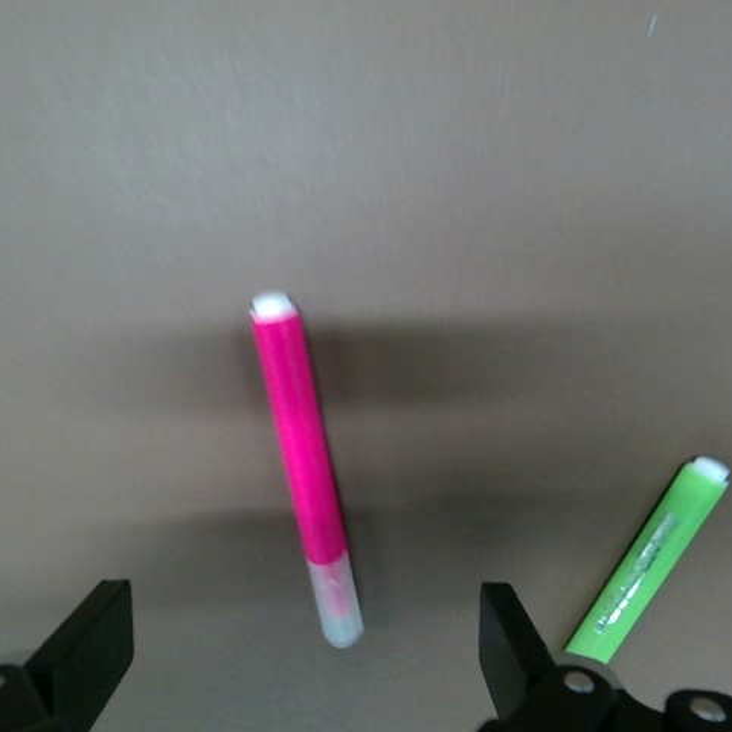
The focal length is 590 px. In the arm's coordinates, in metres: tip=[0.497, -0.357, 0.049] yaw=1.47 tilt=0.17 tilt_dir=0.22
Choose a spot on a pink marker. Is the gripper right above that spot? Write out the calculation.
Pink marker: at (304, 465)
Going straight down, the gripper lands at: (308, 514)
Gap right in the image ≈ -0.001 m
Gap up in the image ≈ 0.018 m
Image right, in the arm's axes = (cos(yaw), sin(yaw)) = (cos(1.47), sin(1.47)) = (0.101, 0.995)
Image up, in the arm's axes = (-sin(yaw), cos(yaw)) = (-0.995, 0.101)
Move = gap right * image right + gap up * image up = -0.001 * (0.101, 0.995) + 0.018 * (-0.995, 0.101) = (-0.018, 0.001) m
New position = tip + move = (0.497, -0.357) + (-0.018, 0.001) = (0.479, -0.356) m
Length of the move = sqrt((-0.018)^2 + 0.001^2) = 0.018 m
Lined up (within 0.02 m)? 0.018 < 0.02, so yes
